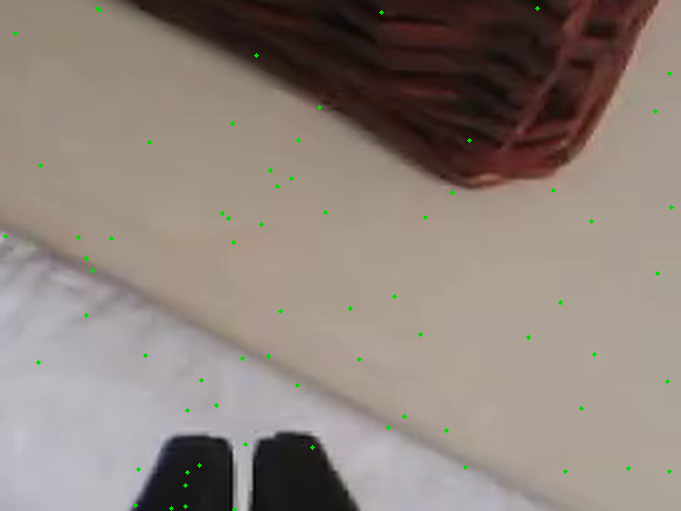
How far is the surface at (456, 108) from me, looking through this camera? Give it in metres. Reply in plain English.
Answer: 0.319 m from the camera.
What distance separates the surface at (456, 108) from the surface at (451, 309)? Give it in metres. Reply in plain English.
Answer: I get 0.056 m.
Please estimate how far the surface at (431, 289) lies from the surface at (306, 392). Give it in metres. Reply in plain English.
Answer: My estimate is 0.046 m.
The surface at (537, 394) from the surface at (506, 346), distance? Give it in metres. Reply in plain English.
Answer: Best guess: 0.015 m.
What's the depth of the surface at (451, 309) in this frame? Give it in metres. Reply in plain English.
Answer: Maybe 0.340 m.
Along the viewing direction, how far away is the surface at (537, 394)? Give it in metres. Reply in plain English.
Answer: Somewhere near 0.330 m.
